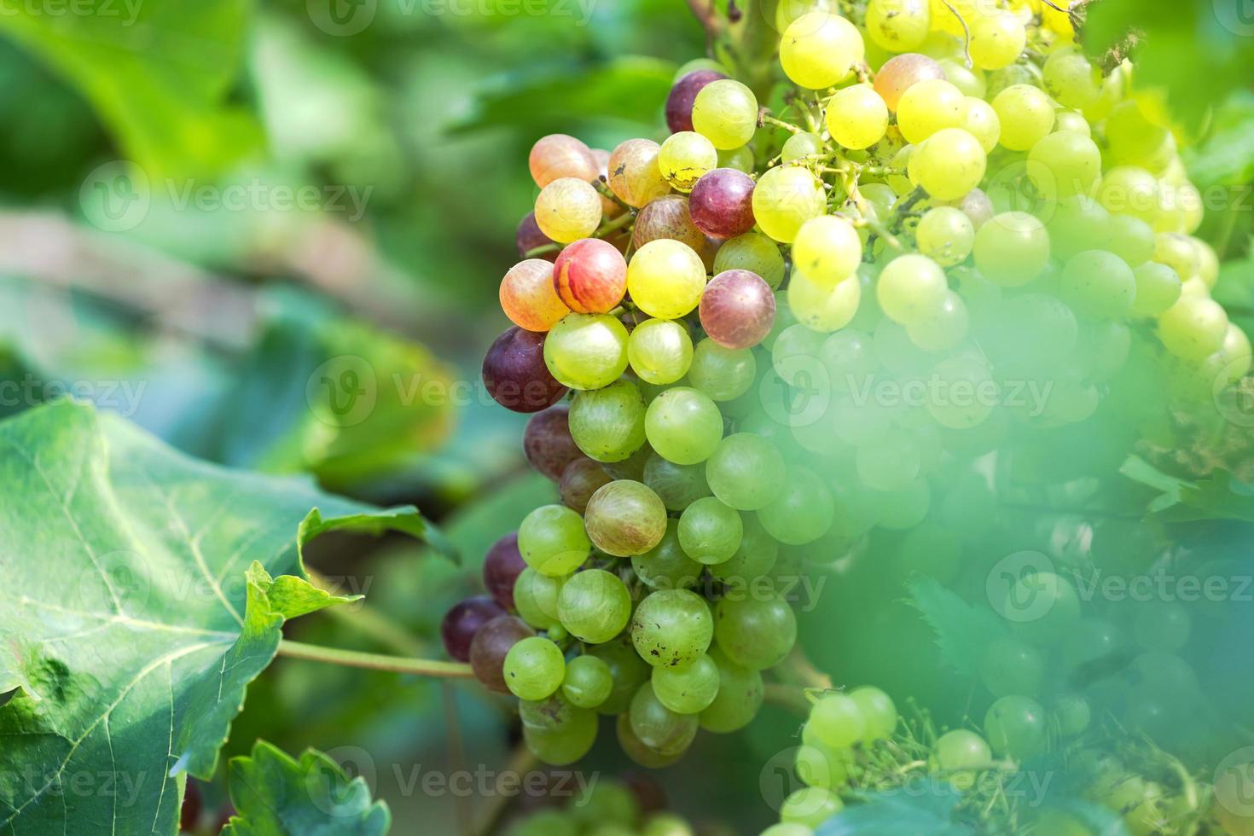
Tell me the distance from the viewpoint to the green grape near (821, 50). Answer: About 26.9 centimeters from the camera.
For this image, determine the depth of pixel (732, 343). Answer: It's 26.0 centimeters away.
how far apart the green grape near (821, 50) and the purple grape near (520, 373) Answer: The distance is about 8.2 centimeters.
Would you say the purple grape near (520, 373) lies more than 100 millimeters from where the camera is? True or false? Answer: True
